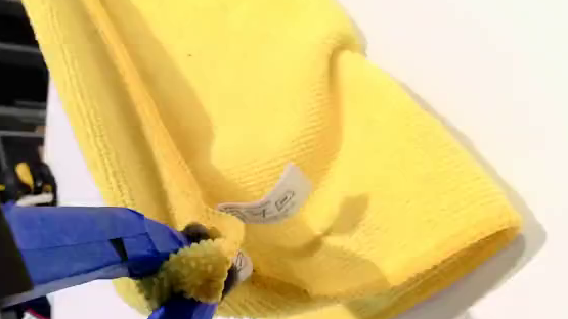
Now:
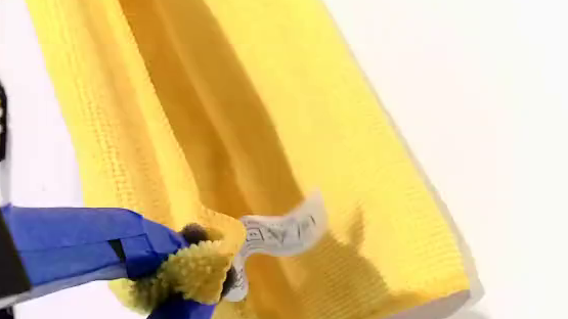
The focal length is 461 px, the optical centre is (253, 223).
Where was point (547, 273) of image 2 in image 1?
out of view
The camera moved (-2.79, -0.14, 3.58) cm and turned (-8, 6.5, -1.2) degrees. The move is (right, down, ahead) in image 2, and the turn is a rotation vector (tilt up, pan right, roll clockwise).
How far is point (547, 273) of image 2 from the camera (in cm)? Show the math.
In image 1: out of view, so can't triangulate
Depth ≈ 13.5 cm
